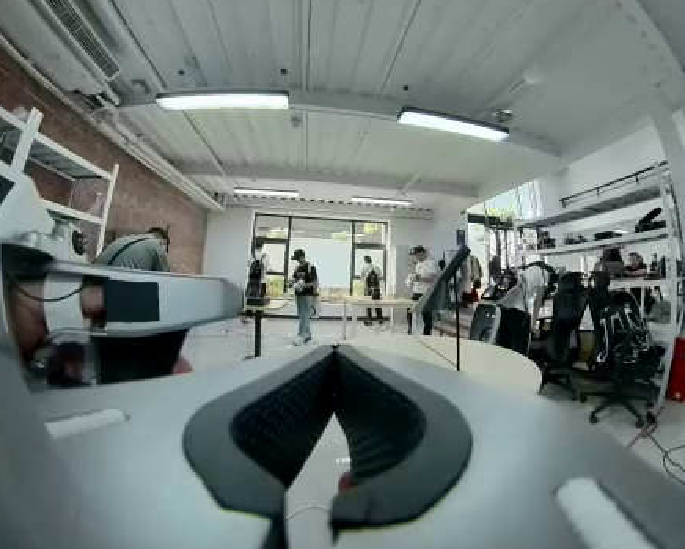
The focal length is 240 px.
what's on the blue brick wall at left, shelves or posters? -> The brick wall is reddish-brown, not blue; there's white shelving by it.
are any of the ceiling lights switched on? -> Yes, they're lit.
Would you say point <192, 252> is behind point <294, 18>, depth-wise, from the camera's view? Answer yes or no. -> Yes.
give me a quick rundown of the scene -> It's a wide-angle view of a bright workshop or lab, with dark gripper jaws in the foreground. Several people are standing around near the windows at the back, and someone in a grey-green top is bent over on the left. There are light-topped tables in the middle, with shelving and black office chairs on the right.
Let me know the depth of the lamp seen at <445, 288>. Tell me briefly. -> Approximately 2.5 ft.
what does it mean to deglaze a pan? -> Adding liquid to a hot pan to loosen the browned bits.
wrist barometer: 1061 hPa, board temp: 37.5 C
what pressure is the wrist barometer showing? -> 1061 hPa
